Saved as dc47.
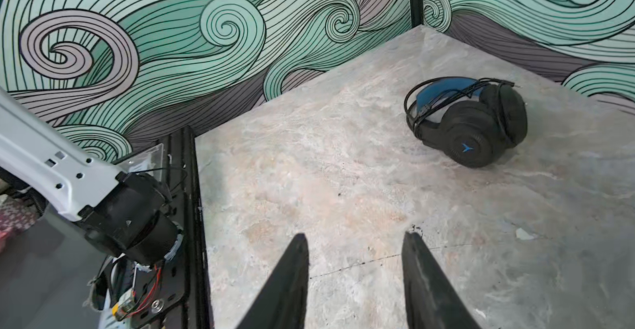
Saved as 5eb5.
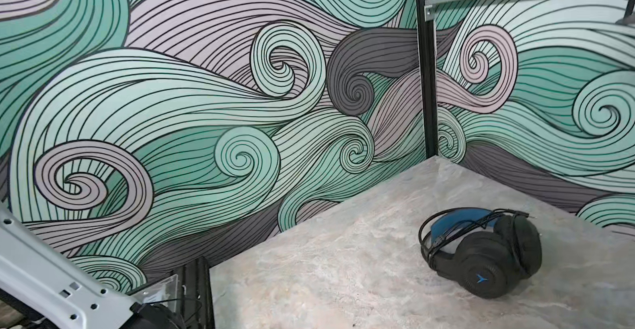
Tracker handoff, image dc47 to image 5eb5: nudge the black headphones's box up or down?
down

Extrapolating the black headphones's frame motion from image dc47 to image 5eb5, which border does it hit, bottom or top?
bottom

